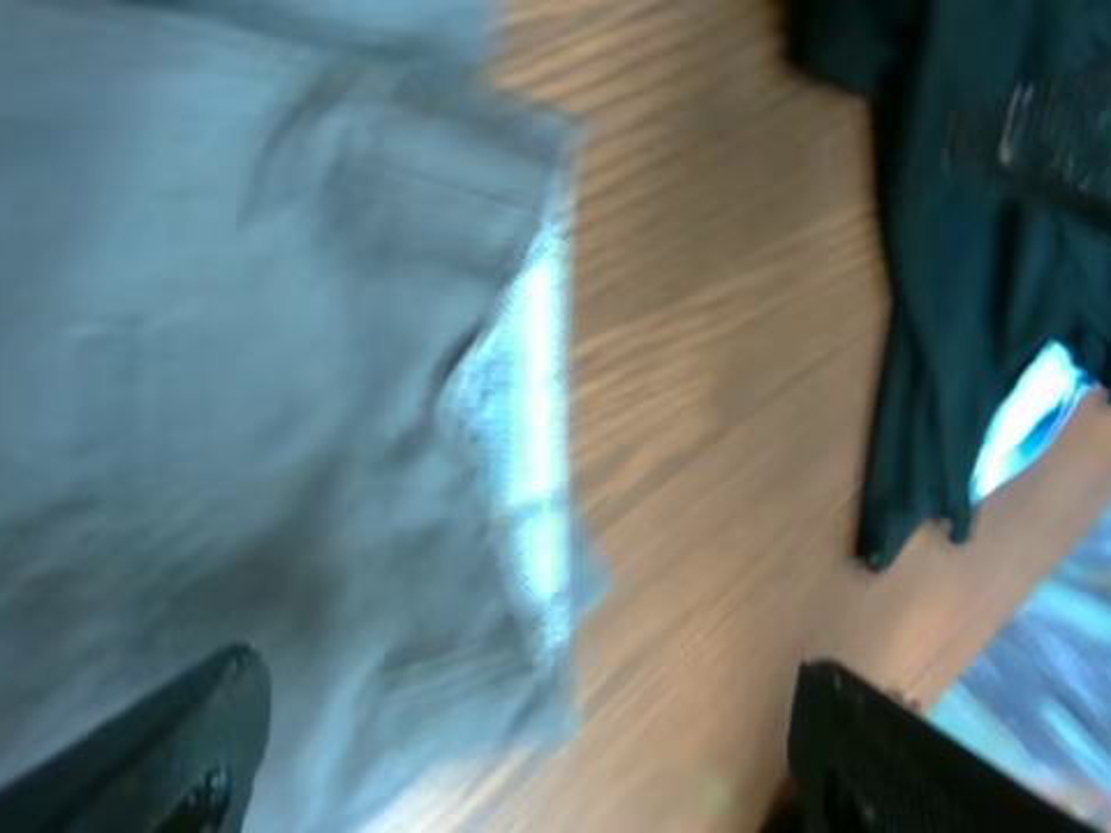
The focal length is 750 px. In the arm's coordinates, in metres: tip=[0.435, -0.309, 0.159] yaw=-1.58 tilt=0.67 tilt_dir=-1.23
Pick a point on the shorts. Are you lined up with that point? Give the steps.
Shorts: at (142, 348)
Where the gripper would land, going straight down: (203, 422)
Gap right in the picture ≈ -0.014 m
Gap up in the picture ≈ 0.024 m
Picture right, in the arm's axes = (cos(yaw), sin(yaw)) = (cos(-1.58), sin(-1.58)) = (-0.009, -1.000)
Picture up, in the arm's axes = (-sin(yaw), cos(yaw)) = (1.000, -0.009)
Move = gap right × picture right + gap up × picture up = -0.014 × (-0.009, -1.000) + 0.024 × (1.000, -0.009) = (0.024, 0.014) m
Goal = tip + move = (0.435, -0.309) + (0.024, 0.014) = (0.459, -0.295) m
Distance to move = √(0.024² + 0.014²) = 0.028 m
Lined up (within 0.02 m)? 0.028 ≥ 0.02, so no
